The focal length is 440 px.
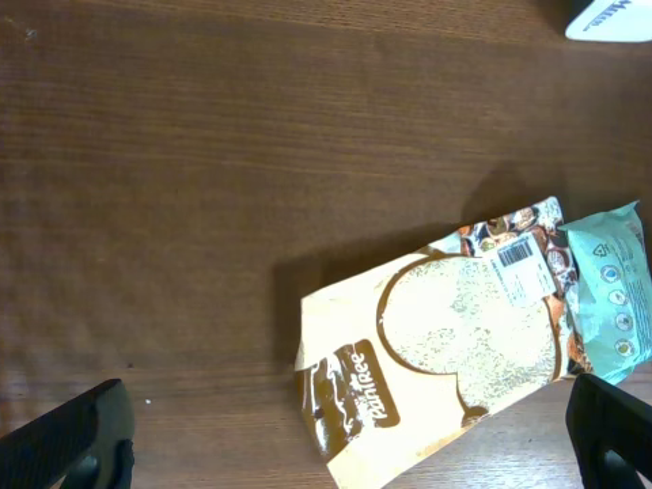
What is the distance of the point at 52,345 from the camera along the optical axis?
31.2 centimetres

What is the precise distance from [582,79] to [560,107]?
0.099 feet

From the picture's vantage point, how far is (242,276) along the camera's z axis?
1.056ft

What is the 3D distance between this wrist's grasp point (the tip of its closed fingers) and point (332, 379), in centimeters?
22.2

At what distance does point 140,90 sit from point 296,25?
11.8cm

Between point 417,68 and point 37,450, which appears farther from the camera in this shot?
point 417,68

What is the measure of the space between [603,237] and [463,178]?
0.109m

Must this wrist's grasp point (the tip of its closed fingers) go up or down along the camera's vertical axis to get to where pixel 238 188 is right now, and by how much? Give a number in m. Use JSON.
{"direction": "up", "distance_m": 0.074}

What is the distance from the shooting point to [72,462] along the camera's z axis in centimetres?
7.8

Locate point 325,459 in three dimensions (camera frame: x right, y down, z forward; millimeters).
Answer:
(0, 152, 311)

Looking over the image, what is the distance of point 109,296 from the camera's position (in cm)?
31.4

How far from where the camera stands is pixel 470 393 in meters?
0.320

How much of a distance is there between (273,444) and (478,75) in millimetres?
320

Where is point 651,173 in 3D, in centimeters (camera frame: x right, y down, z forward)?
(27.2, -6.0, 34.9)

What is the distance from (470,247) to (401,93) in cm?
12.7

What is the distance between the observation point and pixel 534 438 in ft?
1.157

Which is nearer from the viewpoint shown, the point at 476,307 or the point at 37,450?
the point at 37,450

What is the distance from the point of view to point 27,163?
30.5cm

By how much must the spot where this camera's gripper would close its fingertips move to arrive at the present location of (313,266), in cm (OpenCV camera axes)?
(-1.4, -1.7, 23.1)

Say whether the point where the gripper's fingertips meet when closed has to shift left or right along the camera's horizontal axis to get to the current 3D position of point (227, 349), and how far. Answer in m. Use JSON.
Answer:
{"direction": "left", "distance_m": 0.076}

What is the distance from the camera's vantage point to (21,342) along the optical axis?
0.310m

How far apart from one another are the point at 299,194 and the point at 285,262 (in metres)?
0.050

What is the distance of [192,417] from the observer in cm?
32.4

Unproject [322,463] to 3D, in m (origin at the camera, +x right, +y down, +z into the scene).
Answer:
(-0.002, 0.168, 0.336)

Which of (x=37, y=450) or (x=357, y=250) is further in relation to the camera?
(x=357, y=250)
